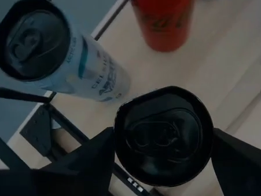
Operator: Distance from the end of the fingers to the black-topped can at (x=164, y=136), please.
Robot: 10 millimeters in a straight line.
